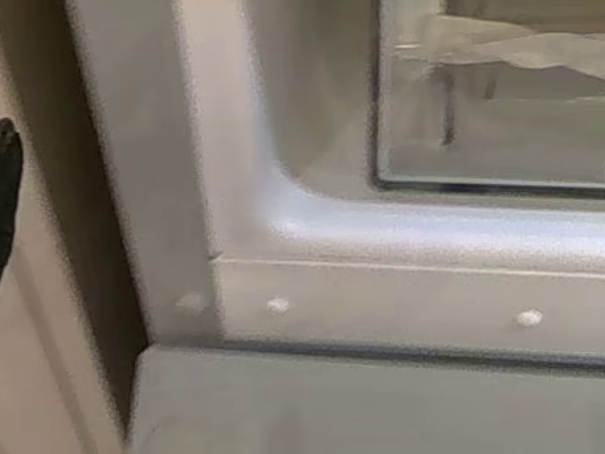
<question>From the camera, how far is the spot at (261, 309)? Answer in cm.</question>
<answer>around 29.9 cm</answer>
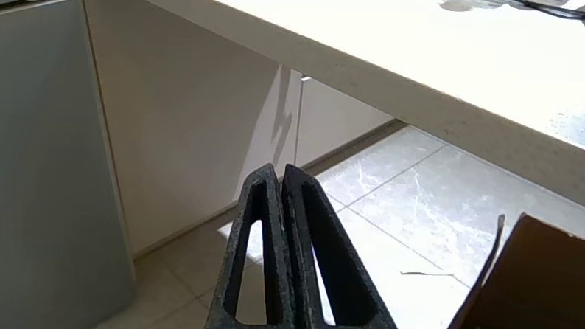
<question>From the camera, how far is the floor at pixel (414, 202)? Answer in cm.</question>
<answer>around 161.5 cm</answer>
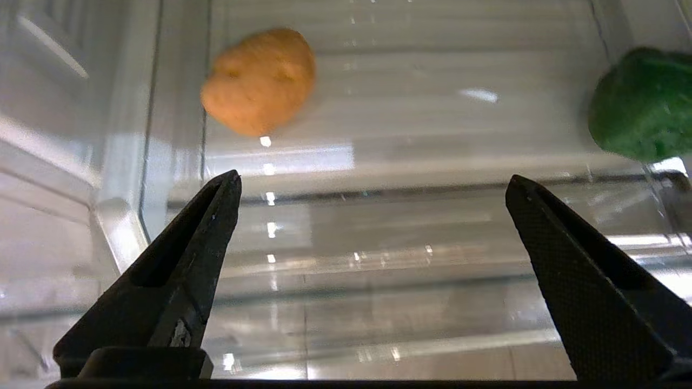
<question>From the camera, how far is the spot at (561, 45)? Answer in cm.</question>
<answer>around 32.4 cm</answer>
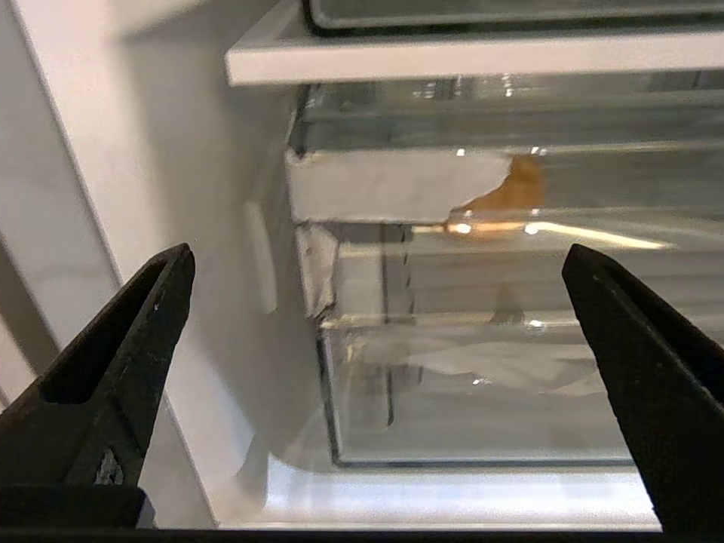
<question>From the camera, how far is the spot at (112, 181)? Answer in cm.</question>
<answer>around 11.3 cm</answer>
